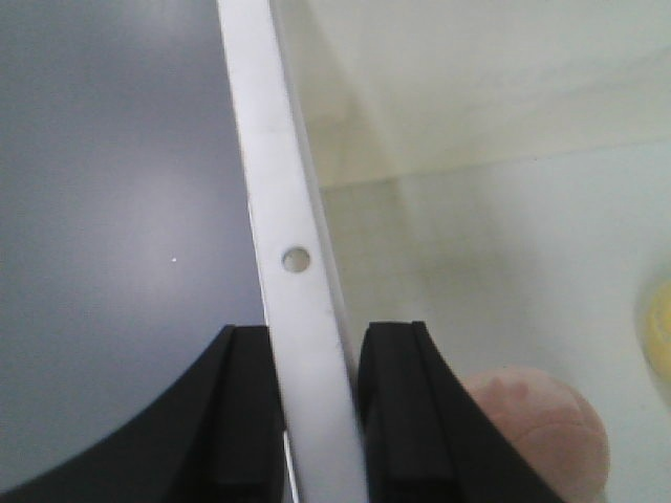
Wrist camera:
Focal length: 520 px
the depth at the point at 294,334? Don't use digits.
eleven centimetres
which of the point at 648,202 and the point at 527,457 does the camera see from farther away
the point at 648,202
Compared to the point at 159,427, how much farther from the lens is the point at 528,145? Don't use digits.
thirty centimetres
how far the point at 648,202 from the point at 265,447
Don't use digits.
thirty-nine centimetres
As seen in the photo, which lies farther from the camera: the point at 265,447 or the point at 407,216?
the point at 407,216
